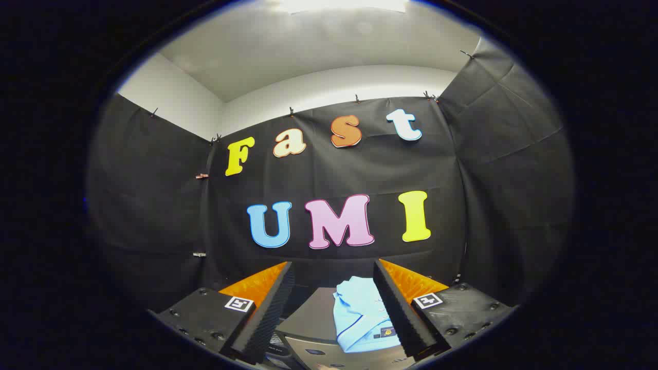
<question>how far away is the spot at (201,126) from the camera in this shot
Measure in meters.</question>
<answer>1.625 m</answer>
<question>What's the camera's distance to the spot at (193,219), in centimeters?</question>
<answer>98.7 cm</answer>
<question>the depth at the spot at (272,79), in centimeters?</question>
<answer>181.1 cm</answer>
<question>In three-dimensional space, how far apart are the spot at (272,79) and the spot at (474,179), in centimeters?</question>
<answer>272.2 cm</answer>
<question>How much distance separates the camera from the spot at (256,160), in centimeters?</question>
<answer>117.4 cm</answer>
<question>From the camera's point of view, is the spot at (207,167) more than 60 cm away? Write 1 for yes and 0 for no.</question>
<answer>1</answer>
